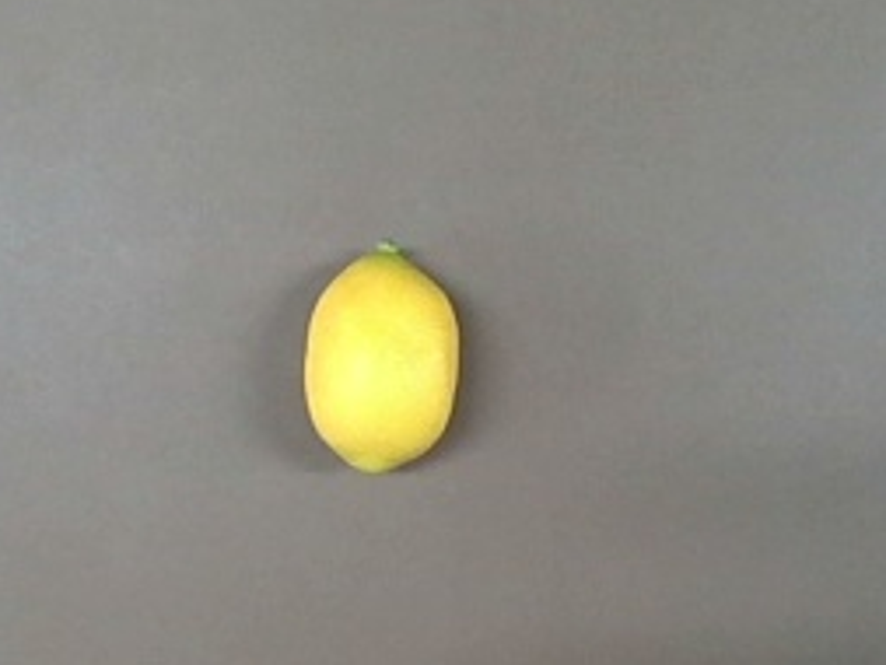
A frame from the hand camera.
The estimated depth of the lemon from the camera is fifty-three centimetres.
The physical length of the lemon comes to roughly nine centimetres.
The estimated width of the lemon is six centimetres.
